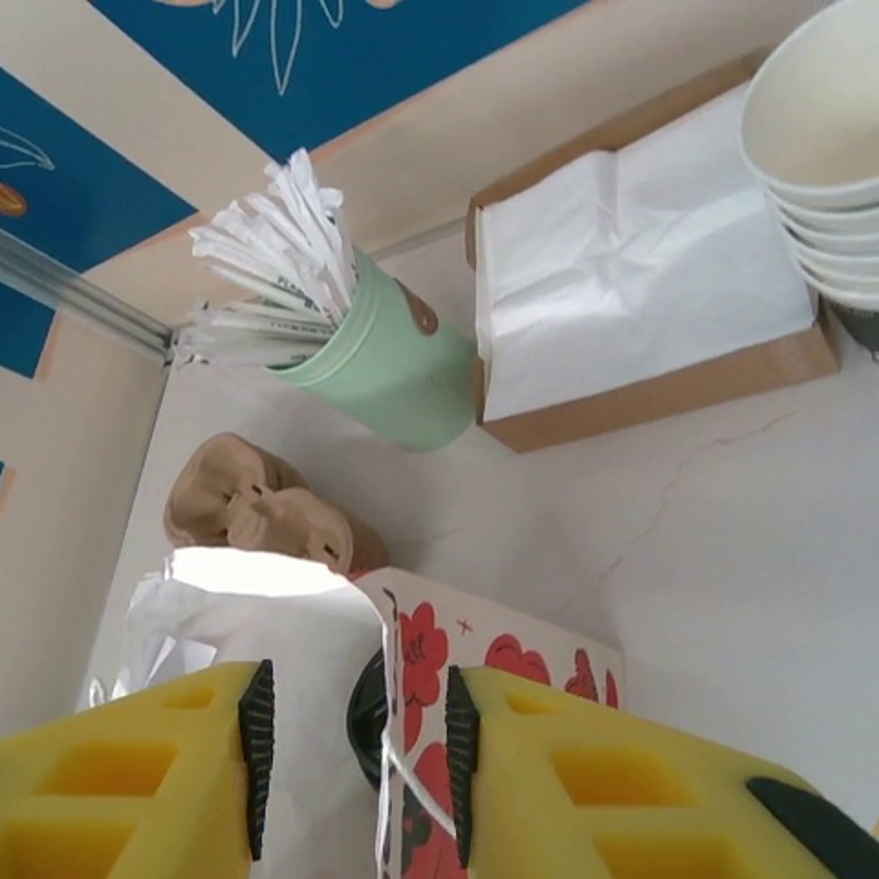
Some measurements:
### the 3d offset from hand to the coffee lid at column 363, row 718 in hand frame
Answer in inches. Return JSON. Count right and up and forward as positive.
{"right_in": 0, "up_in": -9, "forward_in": 8}

